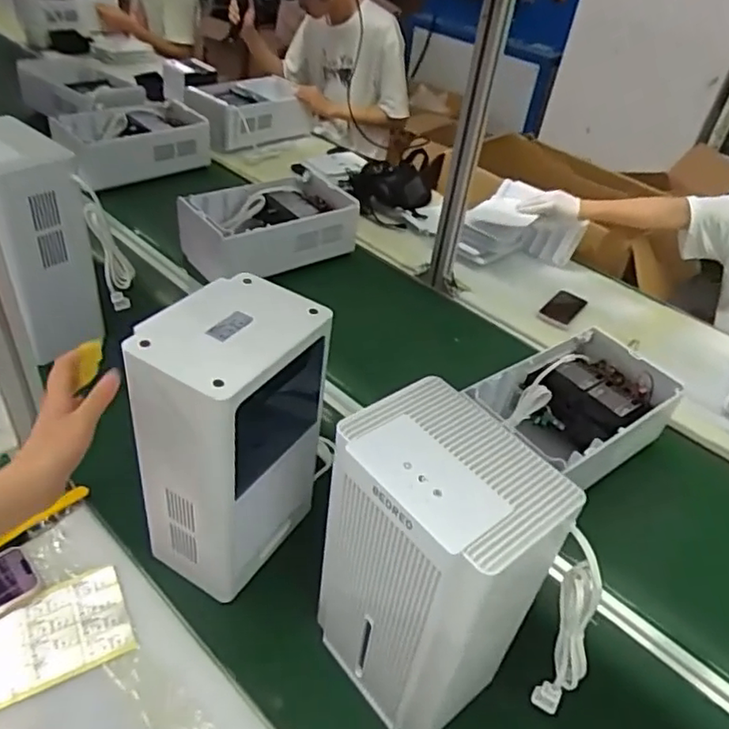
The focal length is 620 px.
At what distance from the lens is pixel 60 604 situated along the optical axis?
2.431 ft

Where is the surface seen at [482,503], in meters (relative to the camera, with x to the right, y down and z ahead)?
(0.097, 0.114, 0.504)

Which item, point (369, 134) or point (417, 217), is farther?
point (369, 134)

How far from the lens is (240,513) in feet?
2.31

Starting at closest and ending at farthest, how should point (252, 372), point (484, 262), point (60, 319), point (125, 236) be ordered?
point (252, 372), point (60, 319), point (125, 236), point (484, 262)

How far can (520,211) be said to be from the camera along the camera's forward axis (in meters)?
1.45

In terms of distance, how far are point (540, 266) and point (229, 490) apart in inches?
42.99

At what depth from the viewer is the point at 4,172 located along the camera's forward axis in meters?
0.85

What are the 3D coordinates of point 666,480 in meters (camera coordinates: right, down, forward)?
(0.544, 0.209, 1.108)

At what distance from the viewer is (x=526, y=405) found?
1029 millimetres

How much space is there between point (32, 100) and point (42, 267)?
1.06 metres

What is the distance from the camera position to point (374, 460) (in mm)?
535

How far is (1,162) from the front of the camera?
86.5 cm

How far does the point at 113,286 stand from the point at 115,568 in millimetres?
506

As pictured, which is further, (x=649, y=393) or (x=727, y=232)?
(x=727, y=232)

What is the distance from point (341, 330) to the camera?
1582 mm

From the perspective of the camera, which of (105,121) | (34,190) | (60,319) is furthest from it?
(105,121)

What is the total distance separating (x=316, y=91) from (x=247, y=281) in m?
1.51

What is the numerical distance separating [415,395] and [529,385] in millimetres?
492

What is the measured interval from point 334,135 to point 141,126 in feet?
2.19

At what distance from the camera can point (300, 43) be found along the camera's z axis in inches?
82.19

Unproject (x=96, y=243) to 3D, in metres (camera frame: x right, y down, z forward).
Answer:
(-0.445, -0.201, 1.020)

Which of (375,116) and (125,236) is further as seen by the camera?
(375,116)
